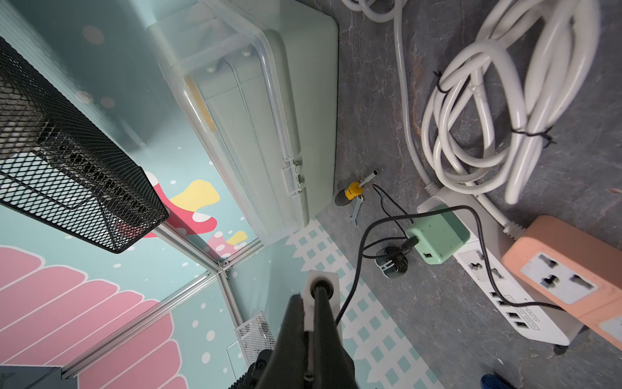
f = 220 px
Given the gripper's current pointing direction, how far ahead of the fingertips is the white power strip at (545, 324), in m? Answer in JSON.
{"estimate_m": 0.065}
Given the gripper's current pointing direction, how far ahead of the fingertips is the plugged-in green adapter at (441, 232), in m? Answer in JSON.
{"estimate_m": 0.116}
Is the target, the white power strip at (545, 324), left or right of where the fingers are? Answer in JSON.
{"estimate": "right"}
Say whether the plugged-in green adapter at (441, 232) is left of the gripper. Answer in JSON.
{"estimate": false}
